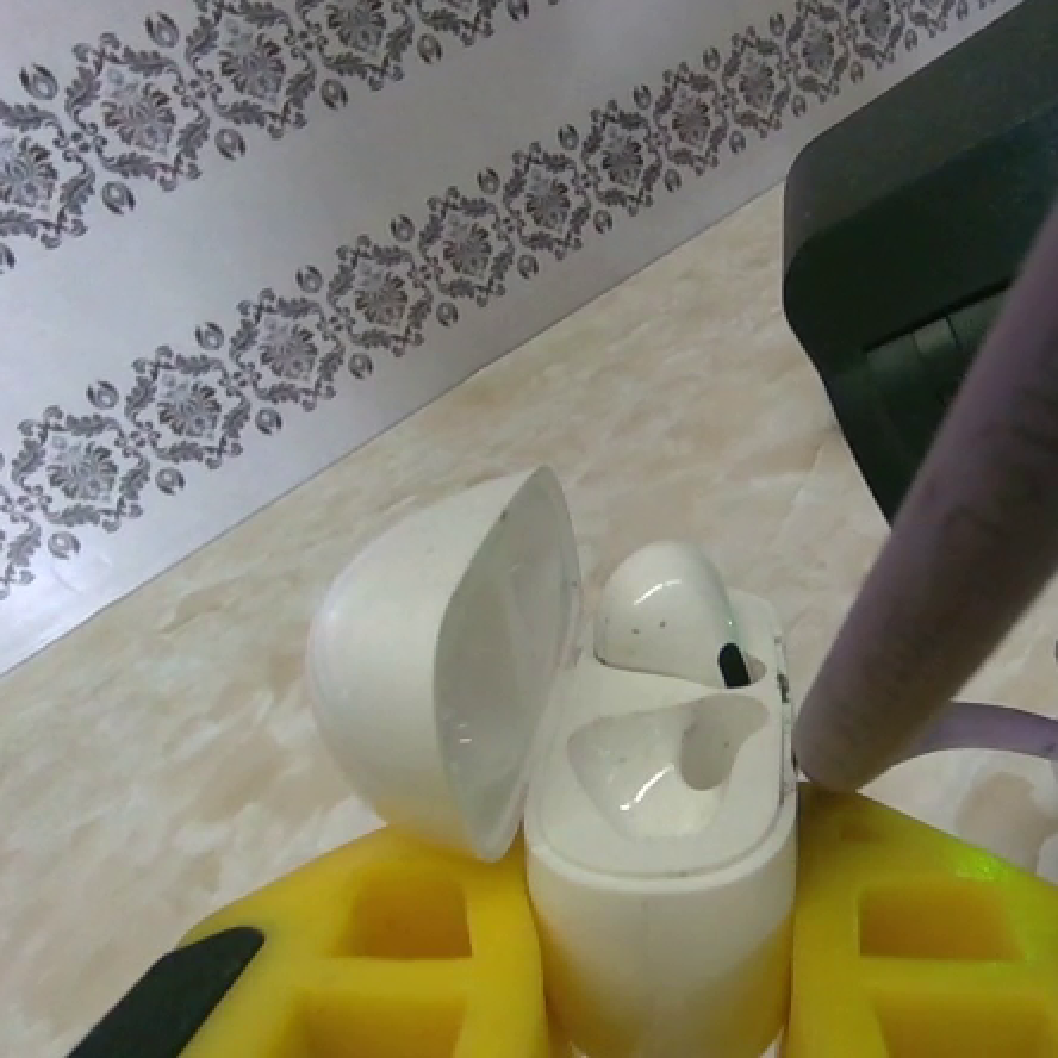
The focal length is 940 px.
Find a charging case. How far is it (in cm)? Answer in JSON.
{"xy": [656, 856], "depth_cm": 6.2}
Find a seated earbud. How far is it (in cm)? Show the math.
Position in the image: (661, 611)
Endpoints: (598, 596), (736, 622)
Apparent size = sqrt((736 - 598)**2 + (622 - 596)**2) = 140 px
Physical size ~ 1.3 cm
Distance from the camera = focal length * physical size / apparent size = 940 * 1.3 / 140 = 8.7 cm
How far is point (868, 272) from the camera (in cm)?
11.5
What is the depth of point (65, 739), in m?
0.419
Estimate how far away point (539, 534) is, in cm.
8.9
